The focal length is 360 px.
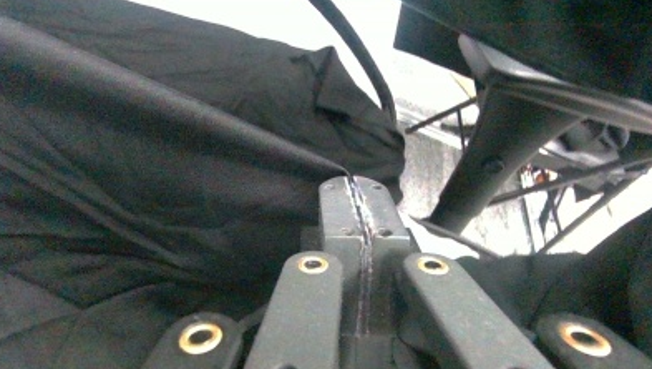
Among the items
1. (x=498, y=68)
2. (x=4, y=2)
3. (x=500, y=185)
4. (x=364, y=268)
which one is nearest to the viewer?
(x=364, y=268)

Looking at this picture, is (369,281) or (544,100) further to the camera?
(544,100)

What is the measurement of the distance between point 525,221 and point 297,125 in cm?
132.0

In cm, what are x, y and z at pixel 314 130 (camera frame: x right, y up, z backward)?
(-0.8, 3.9, -25.8)

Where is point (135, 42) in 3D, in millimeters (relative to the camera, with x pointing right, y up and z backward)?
(-136, 101, -252)

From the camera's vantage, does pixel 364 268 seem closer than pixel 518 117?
Yes

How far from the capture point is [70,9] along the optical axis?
0.250 m

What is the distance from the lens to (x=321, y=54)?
0.994 ft

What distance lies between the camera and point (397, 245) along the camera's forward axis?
0.086m

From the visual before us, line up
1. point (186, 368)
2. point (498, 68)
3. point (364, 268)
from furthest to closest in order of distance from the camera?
1. point (498, 68)
2. point (364, 268)
3. point (186, 368)

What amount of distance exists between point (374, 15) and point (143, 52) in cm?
25.8

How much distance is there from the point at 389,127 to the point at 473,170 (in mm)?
207

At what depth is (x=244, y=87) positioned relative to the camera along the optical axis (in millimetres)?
261

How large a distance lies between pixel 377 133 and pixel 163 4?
20.6 centimetres

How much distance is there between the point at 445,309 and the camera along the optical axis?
2.42 inches

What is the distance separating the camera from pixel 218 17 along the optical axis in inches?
12.01

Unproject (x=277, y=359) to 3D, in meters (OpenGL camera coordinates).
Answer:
(-0.007, -0.025, -0.051)

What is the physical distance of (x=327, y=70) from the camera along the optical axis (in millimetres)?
291

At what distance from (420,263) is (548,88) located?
0.999ft

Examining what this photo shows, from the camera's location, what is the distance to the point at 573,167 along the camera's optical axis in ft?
2.756

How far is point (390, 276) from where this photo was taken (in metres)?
0.087

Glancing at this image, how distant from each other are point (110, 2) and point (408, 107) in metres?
1.211

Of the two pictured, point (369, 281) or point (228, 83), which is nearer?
point (369, 281)
